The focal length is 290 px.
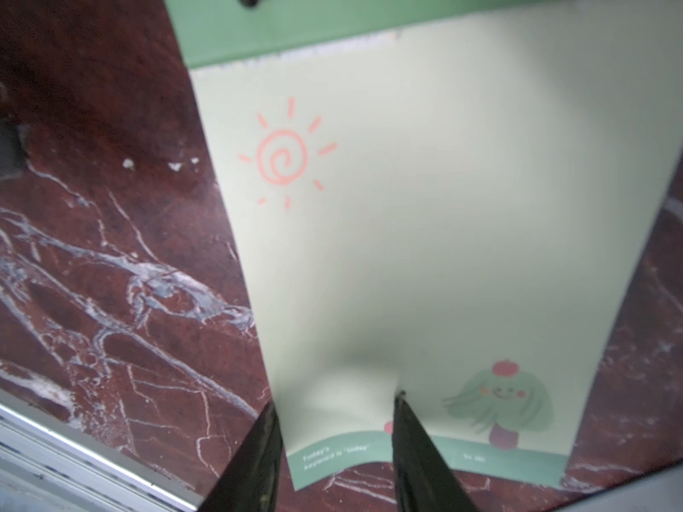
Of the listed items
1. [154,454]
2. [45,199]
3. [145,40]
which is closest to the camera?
[145,40]

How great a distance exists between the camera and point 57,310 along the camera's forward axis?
11.6cm

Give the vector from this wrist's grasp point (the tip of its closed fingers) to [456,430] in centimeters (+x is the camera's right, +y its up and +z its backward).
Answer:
(4.2, -0.8, -0.8)

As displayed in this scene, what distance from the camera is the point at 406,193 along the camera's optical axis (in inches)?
2.66

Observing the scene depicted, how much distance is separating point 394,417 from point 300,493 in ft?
0.343

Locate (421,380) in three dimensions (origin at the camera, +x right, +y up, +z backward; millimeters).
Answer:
(25, -37, -93)

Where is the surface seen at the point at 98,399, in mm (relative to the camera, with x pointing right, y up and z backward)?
(-121, -66, -141)

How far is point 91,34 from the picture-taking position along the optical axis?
70 millimetres

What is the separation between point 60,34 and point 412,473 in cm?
13.7

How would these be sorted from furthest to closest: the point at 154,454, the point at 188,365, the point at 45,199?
1. the point at 154,454
2. the point at 188,365
3. the point at 45,199

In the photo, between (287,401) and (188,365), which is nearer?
(287,401)

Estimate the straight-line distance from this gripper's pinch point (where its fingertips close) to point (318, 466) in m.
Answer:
0.030

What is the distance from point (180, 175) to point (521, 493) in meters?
0.181

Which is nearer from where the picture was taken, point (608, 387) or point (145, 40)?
point (145, 40)

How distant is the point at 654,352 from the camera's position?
9.1 centimetres

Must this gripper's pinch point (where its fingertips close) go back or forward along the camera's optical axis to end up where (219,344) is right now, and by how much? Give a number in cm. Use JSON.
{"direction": "forward", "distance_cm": 1.7}

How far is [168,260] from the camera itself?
0.321 feet

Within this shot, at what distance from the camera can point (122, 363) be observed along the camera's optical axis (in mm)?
126

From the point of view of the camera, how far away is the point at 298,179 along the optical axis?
0.069 meters

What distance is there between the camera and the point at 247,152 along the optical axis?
67mm

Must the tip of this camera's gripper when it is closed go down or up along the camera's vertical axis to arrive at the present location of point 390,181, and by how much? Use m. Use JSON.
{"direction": "up", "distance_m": 0.065}

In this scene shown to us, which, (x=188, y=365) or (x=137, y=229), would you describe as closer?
(x=137, y=229)

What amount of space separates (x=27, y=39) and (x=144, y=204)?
4.6cm

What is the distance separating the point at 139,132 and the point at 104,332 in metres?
0.085

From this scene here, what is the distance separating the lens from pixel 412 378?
92 millimetres

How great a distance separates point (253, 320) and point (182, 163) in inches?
2.14

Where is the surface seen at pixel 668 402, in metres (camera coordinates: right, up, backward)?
(0.108, -0.045, -0.099)
